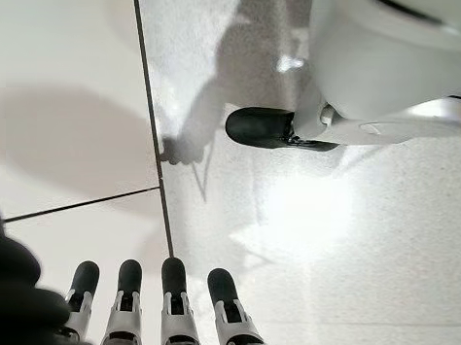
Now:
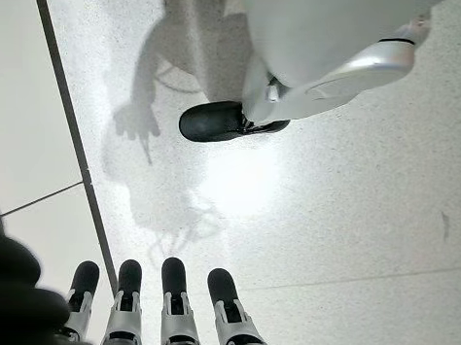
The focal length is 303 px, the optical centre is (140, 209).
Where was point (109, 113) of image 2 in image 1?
[188, 123]
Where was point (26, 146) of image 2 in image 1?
[119, 142]
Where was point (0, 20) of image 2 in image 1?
[109, 30]
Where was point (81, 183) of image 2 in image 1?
[156, 187]
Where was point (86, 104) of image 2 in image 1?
[167, 115]
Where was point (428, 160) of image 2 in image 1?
out of view
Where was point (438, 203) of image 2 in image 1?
out of view
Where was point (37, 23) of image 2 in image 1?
[135, 38]
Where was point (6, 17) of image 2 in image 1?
[114, 28]
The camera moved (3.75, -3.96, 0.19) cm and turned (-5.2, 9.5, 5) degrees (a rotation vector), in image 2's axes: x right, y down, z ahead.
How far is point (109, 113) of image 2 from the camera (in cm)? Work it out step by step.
Same point in image 1: (188, 123)
Lens distortion: small
Corrected for the turn = (188, 123) rotated by (5.2, -9.5, -5) degrees = (129, 92)
Parallax in y = 92 − 113 = -21 px
Pixels from centre = 92 − 209 = -117 px
Depth = (focal length × move down − pixels from centre × move ahead) / parallax = (303 × (-3.96) − (-117) × 0.19) / (-21) = (-1199.88 − (-22.23)) / (-21) = -1177.65 / (-21) = 56.1 cm
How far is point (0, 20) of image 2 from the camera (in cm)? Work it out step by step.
Same point in image 1: (109, 30)
Lens distortion: too large to triangulate
Depth by eye ≈ 36.3 cm
